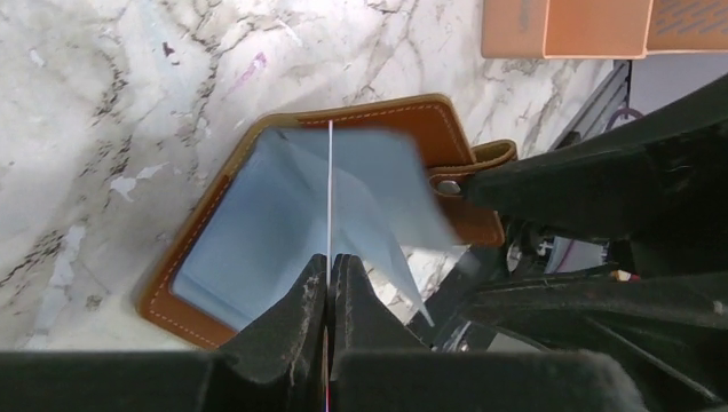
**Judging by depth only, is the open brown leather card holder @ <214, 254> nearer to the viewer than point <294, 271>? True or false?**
true

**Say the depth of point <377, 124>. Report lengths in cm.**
17.9 centimeters from the camera.

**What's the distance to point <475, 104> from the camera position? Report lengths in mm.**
Point <475, 104> sits about 344 millimeters away.

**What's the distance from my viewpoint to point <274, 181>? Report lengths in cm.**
It's roughly 20.5 centimeters from the lens.

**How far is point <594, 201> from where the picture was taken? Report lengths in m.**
Maybe 0.182 meters.

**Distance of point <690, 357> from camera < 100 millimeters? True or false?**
false

